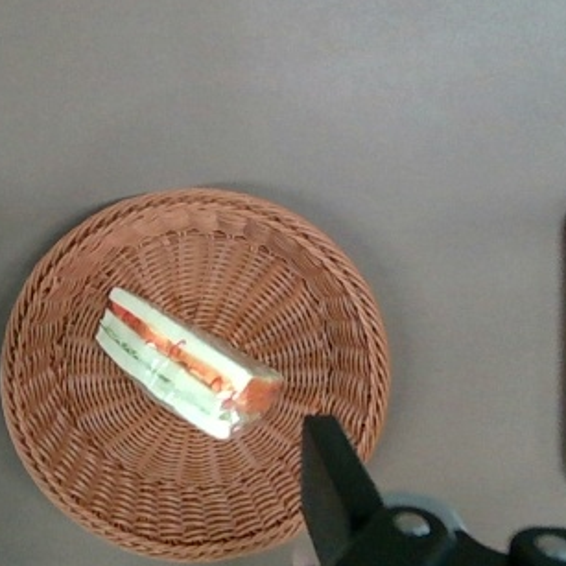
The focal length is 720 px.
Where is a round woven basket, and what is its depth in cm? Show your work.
Location: (76, 428)
Edge pixels: (61, 508), (323, 233)
Size in pixels = √((323 - 61)² + (508 - 233)²) = 380 px
Physical size ≈ 29.3 cm
Depth = focal length · physical size / size in pixels = 720 · 29.3 / 380 = 55.5 cm
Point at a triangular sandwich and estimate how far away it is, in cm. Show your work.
Location: (187, 360)
Edge pixels: (98, 324), (263, 415)
Size in pixels = √((263 - 98)² + (415 - 324)²) = 188 px
Physical size ≈ 14.6 cm
Depth = focal length · physical size / size in pixels = 720 · 14.6 / 188 = 55.9 cm
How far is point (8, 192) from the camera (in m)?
0.570
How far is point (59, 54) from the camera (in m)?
0.554
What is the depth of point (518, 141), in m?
0.560
